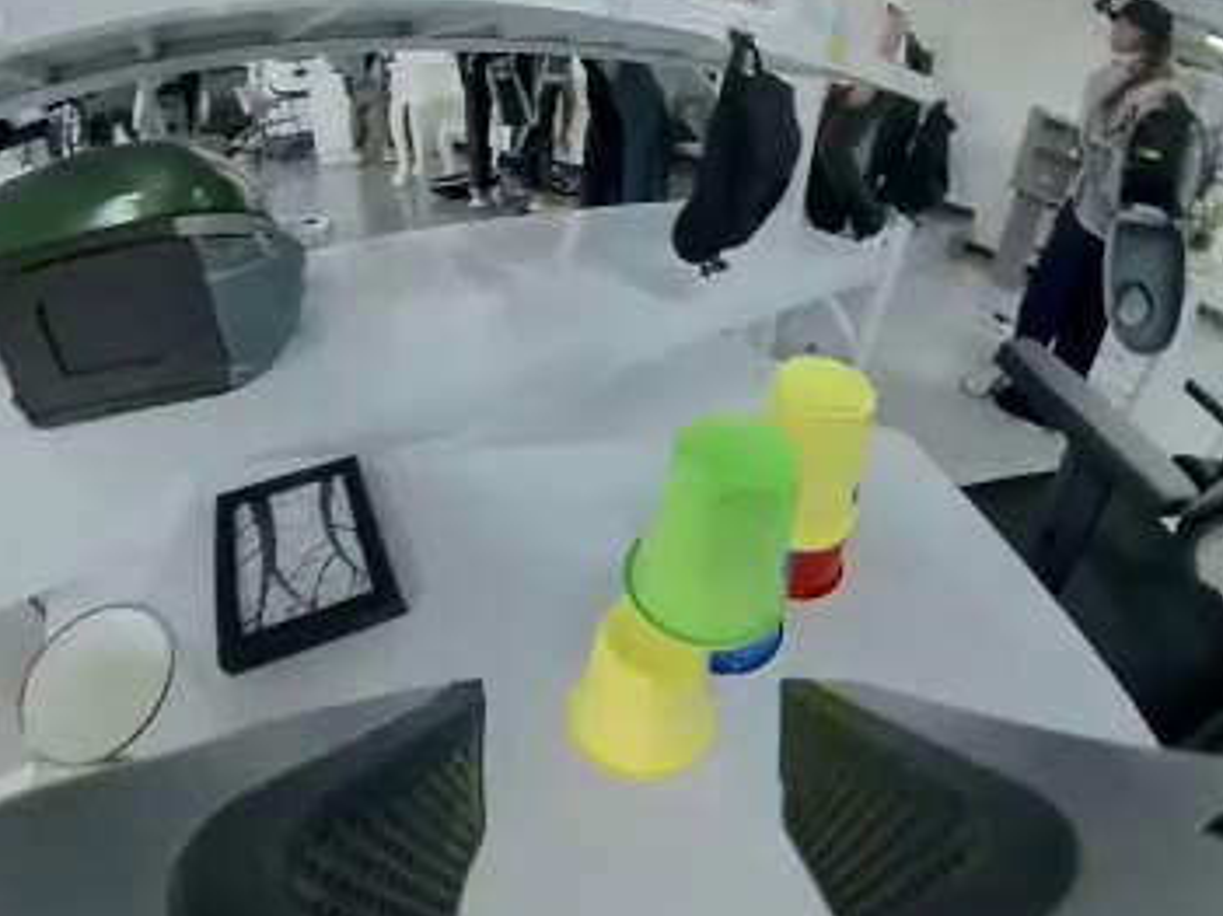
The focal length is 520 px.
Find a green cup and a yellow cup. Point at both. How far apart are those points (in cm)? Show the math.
Green cup: at (711, 561), depth ≈ 19.0 cm
Yellow cup: at (641, 707), depth ≈ 20.6 cm
Offset across the image ≈ 7.3 cm
Depth offset = 20.6 − 19.0 = 1.6 cm
Distance = √(offset across the image² + depth offset²) = √(7.3² + 1.6²) = 7.5 cm
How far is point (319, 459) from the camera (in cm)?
39.5
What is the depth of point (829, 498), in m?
0.246
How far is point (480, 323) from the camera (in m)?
0.639
